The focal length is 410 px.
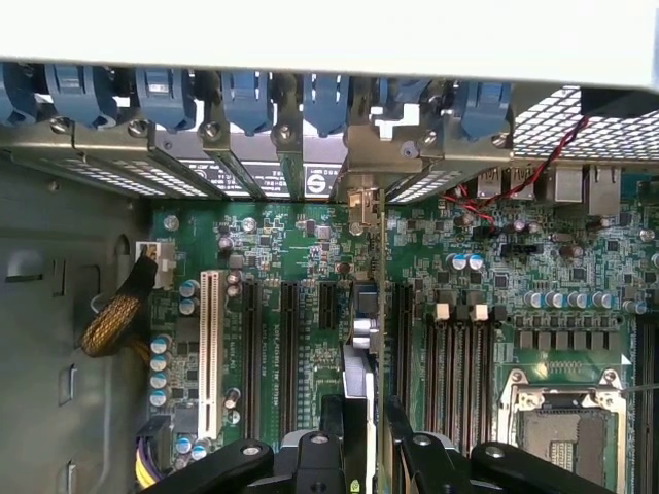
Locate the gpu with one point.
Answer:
(358, 355)

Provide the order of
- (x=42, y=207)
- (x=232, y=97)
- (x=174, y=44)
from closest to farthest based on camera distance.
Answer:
1. (x=174, y=44)
2. (x=232, y=97)
3. (x=42, y=207)

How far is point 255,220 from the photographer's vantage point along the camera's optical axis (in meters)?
0.222

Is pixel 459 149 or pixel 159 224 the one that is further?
pixel 159 224

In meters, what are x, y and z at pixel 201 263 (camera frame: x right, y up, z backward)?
(-0.069, -0.007, -0.220)

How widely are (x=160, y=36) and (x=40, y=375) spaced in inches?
5.12

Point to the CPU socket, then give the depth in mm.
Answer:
(562, 427), 227 mm

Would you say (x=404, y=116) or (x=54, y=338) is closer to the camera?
(x=404, y=116)

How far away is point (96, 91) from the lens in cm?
9.6

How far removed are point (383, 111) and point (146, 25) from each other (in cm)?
6.5

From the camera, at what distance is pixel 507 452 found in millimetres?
90

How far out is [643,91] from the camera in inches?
3.03

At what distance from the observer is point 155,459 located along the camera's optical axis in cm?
19.0

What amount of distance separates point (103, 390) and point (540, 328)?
0.229 metres

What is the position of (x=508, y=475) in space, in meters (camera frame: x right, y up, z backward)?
(0.037, -0.046, -0.083)

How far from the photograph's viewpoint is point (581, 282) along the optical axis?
23.0cm

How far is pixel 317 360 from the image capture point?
222 mm

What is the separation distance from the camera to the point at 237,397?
0.218 metres

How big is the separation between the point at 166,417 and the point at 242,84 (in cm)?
18.6
